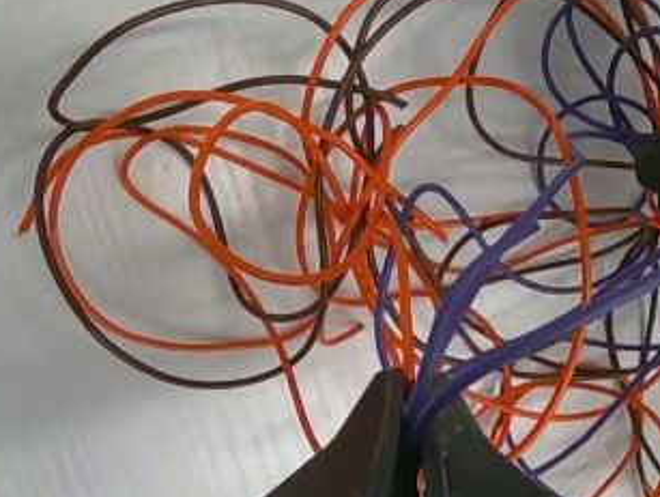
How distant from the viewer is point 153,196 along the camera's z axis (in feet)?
0.673

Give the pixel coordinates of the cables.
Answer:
(437, 226)

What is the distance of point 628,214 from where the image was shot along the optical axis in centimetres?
23.4

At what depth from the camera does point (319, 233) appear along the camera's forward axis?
211 mm

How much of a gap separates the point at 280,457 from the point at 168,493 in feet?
0.096

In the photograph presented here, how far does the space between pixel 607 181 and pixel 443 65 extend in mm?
58

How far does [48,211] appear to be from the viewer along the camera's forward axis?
0.653ft

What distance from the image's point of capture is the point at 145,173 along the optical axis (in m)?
0.204

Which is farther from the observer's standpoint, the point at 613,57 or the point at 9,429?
the point at 613,57

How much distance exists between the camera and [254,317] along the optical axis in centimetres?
21.3

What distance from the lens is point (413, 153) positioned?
8.64 inches

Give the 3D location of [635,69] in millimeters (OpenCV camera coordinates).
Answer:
(85, -50, 233)

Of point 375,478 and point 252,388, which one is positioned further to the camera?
point 252,388

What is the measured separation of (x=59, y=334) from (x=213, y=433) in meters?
0.045

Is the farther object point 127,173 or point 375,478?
point 127,173

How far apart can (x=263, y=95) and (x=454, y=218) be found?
59 millimetres

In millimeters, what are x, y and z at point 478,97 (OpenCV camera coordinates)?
(38, -39, 222)

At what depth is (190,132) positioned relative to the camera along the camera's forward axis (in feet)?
0.673
